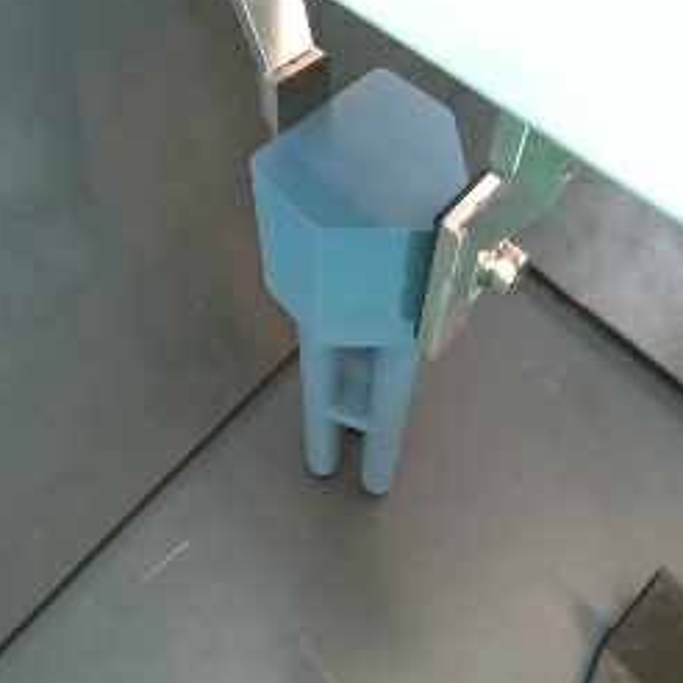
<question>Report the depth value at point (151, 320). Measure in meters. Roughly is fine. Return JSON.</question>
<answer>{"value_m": 0.23}</answer>
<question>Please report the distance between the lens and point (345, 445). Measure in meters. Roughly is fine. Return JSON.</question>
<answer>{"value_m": 0.26}</answer>
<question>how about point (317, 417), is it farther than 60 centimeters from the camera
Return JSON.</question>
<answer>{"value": false}</answer>
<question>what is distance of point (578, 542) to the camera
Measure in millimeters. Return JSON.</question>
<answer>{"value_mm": 244}</answer>
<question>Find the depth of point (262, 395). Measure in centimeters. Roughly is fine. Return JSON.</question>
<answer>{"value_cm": 27}</answer>
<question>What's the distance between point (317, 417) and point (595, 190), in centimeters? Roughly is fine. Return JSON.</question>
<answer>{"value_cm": 24}</answer>
